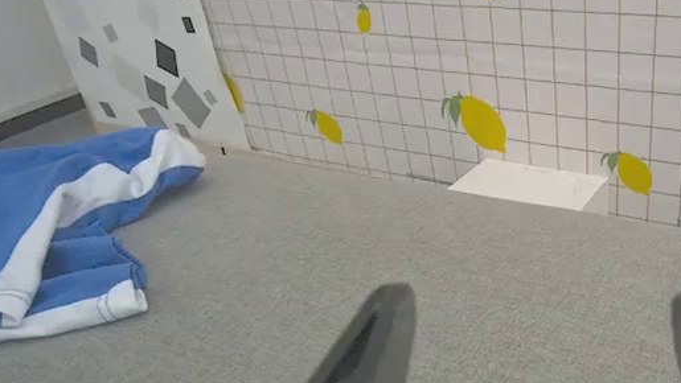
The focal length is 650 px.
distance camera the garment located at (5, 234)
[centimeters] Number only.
45.5
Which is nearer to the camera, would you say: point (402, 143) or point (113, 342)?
point (113, 342)
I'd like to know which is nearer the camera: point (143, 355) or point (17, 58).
point (143, 355)
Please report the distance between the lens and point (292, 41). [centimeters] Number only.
121.8
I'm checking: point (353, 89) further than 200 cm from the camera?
no
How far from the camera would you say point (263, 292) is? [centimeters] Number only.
39.6
